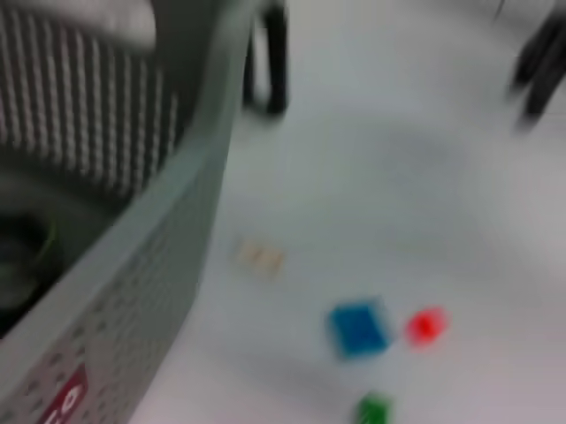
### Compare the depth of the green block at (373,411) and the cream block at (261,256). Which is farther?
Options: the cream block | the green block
the cream block

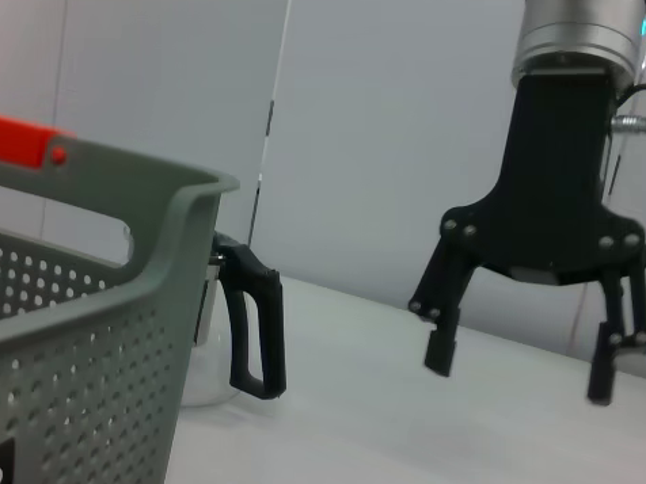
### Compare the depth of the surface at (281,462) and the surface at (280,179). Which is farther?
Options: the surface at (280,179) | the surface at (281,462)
the surface at (280,179)

